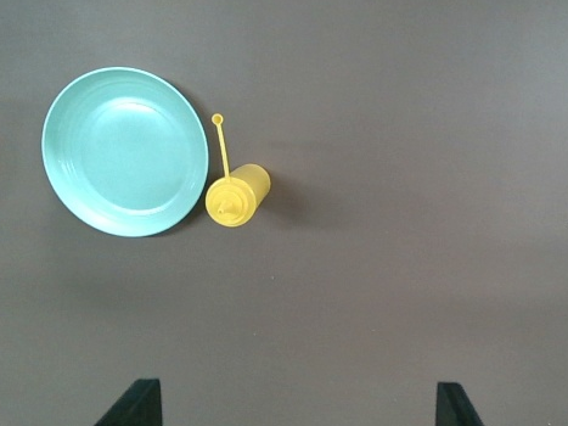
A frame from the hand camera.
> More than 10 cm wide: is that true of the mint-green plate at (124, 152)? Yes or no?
yes
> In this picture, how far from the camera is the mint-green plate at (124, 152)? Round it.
57 cm
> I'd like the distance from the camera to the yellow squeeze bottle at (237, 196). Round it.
43 cm
